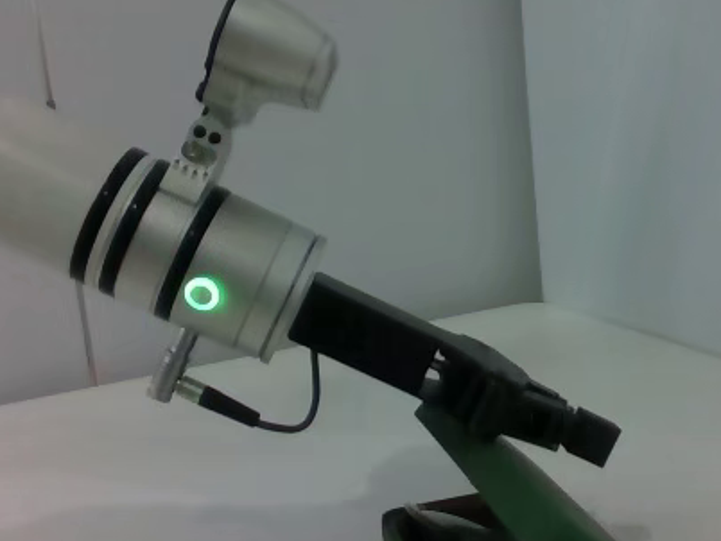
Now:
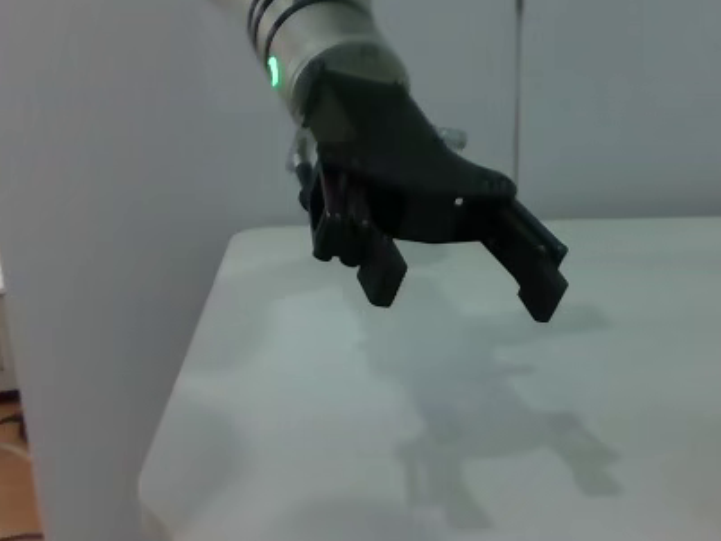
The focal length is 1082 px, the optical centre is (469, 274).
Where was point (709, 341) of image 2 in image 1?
[316, 468]
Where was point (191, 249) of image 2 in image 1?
out of view
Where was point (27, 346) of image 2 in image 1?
out of view
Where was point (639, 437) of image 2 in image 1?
out of view
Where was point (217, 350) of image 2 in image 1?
out of view
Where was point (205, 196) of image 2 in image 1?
out of view
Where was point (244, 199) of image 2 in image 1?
out of view
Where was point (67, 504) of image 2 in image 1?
out of view
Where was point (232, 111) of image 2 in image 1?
out of view
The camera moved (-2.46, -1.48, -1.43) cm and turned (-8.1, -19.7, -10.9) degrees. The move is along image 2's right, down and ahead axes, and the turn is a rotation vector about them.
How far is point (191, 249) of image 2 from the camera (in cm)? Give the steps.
Match in image 1: out of view, so can't triangulate
Estimated depth ≈ 88.1 cm
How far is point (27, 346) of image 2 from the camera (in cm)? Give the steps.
Match in image 1: out of view, so can't triangulate
Estimated depth ≈ 89.7 cm
